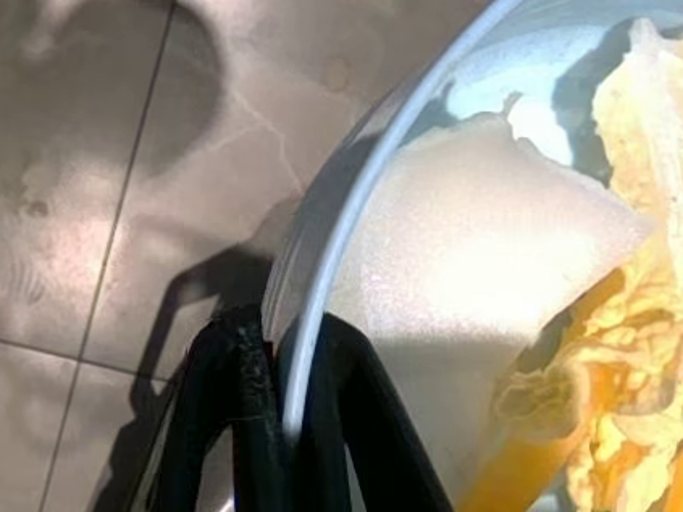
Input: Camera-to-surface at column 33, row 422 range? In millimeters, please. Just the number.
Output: 1120
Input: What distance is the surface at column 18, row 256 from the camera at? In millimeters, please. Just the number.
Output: 1075
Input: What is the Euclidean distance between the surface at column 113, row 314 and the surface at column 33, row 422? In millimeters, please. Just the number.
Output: 154
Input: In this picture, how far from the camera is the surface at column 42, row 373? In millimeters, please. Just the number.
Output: 1110
